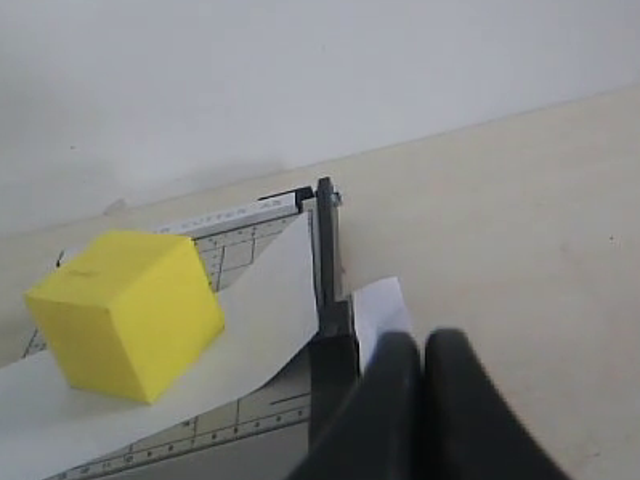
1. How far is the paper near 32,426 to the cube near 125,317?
It's about 3.2 inches.
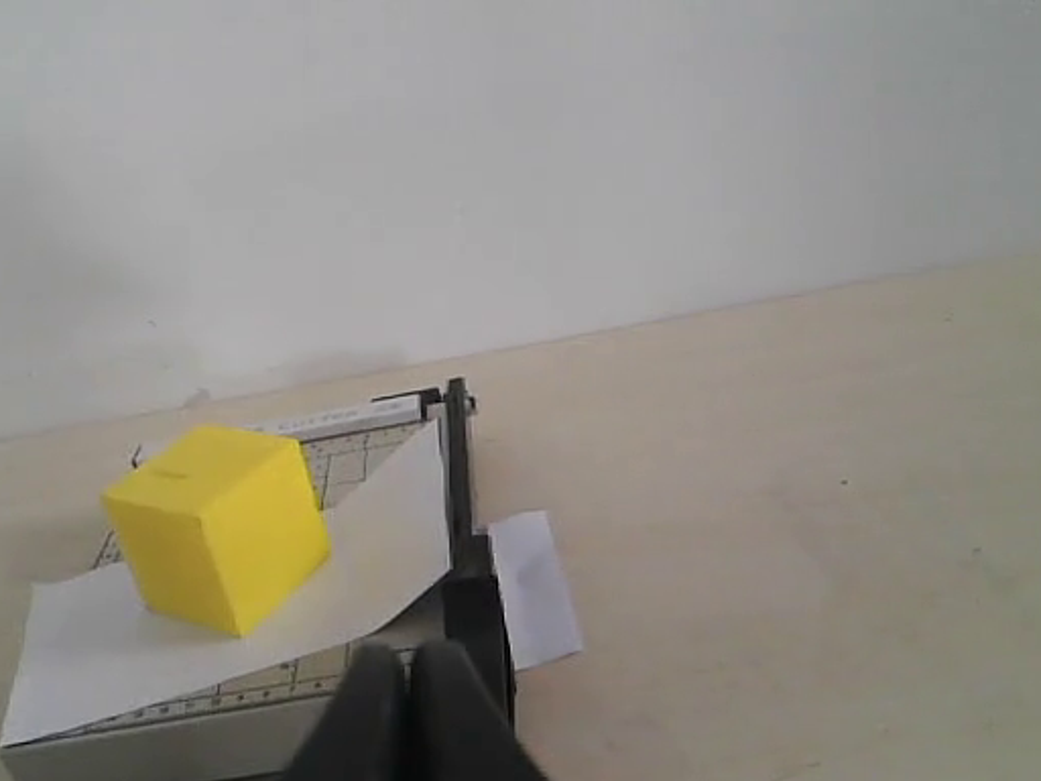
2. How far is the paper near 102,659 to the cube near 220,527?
It's about 3.2 inches.
